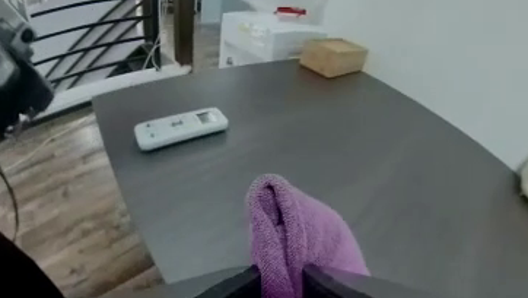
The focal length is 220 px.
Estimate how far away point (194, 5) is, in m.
1.72
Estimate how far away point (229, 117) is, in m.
0.37
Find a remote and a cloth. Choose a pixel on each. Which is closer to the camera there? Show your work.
Remote: pixel (181, 129), depth ≈ 29.5 cm
Cloth: pixel (295, 235), depth ≈ 10.2 cm
Depths: 10.2 < 29.5
Answer: cloth
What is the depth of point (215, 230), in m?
0.22
